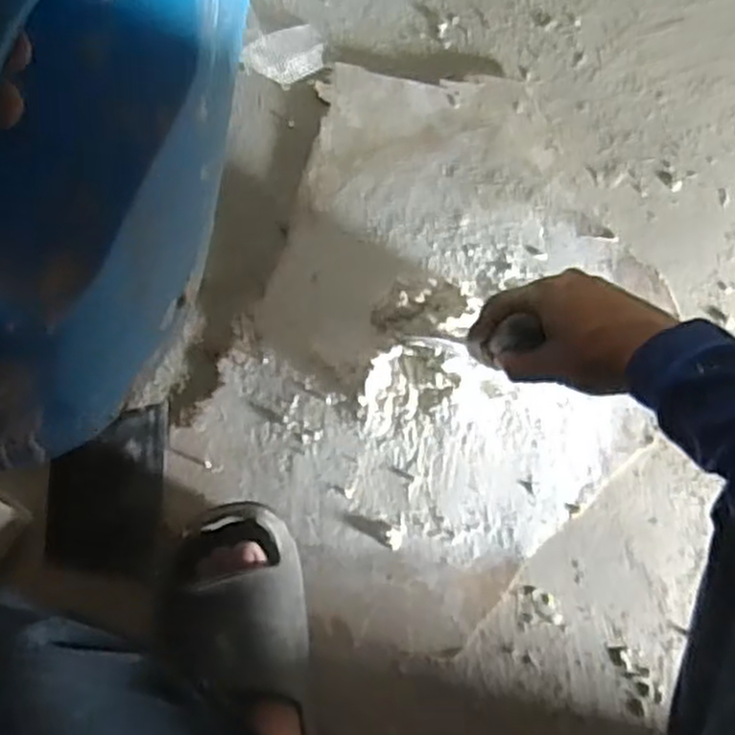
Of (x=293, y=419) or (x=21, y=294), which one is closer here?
(x=21, y=294)

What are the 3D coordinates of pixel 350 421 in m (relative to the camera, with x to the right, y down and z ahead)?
(-0.015, 0.047, 0.682)

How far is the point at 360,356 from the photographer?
0.690 meters

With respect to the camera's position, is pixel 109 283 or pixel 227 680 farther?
pixel 227 680

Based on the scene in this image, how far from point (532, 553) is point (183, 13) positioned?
1.782 feet

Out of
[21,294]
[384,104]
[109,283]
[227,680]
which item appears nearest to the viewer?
[21,294]

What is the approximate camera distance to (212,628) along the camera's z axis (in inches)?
23.52

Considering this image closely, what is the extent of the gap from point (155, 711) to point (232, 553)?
1.274 feet

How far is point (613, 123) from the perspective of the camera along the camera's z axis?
767 millimetres

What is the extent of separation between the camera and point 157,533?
25.75 inches

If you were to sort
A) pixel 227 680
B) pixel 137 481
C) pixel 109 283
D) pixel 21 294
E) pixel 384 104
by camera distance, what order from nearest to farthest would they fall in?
1. pixel 21 294
2. pixel 109 283
3. pixel 227 680
4. pixel 137 481
5. pixel 384 104

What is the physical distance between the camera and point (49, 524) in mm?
651

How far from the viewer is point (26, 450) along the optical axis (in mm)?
360

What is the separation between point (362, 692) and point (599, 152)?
544mm

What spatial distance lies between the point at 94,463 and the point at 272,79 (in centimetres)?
40.1

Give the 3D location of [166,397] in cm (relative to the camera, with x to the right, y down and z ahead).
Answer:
(-18.0, 2.6, 68.0)

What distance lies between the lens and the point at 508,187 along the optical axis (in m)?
0.734

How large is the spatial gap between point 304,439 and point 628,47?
52.5cm

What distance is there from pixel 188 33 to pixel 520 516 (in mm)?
518

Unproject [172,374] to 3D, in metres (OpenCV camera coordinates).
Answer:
(-0.176, 0.006, 0.684)

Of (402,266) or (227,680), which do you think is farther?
(402,266)

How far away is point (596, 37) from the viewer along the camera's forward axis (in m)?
0.781

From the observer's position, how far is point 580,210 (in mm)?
739
